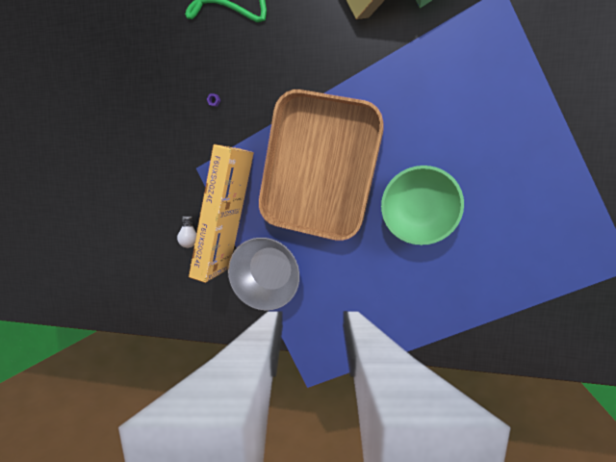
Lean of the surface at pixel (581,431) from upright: 0 deg
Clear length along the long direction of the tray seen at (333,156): 5.7 inches
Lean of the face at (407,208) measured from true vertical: 90 deg
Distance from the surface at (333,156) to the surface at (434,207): 4.9 inches
